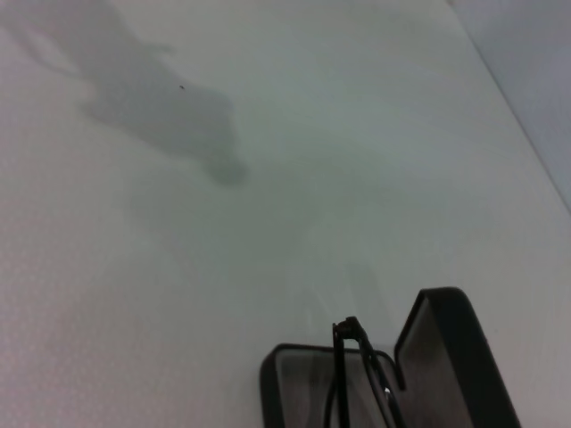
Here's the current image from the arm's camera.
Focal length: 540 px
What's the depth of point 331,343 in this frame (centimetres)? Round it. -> It's 28 centimetres away.
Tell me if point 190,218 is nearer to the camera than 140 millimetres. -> no
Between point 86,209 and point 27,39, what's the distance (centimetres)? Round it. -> I'd say 11 centimetres.
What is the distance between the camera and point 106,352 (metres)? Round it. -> Somewhere near 0.23 metres.
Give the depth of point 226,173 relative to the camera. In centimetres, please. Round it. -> 31 centimetres from the camera.
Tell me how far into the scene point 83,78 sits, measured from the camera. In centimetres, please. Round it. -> Close to 30 centimetres.
